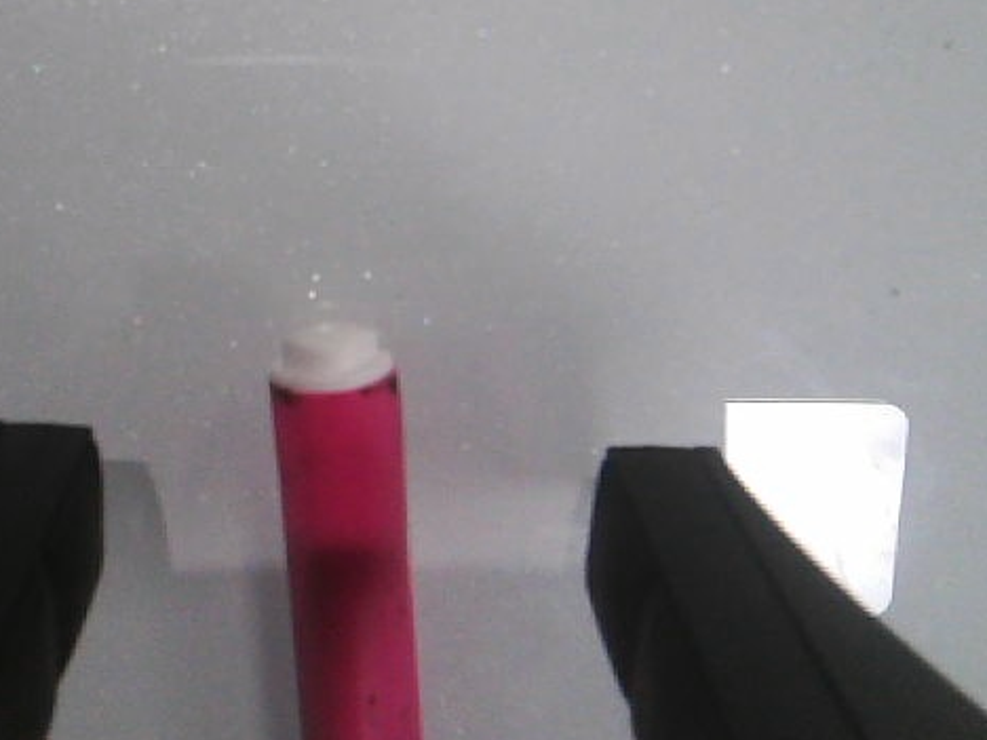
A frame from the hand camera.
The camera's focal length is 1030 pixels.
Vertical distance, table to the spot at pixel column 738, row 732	0.068 meters
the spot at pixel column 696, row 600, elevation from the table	0.054 meters
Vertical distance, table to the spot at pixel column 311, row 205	0.000 meters
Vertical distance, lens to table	0.135 meters
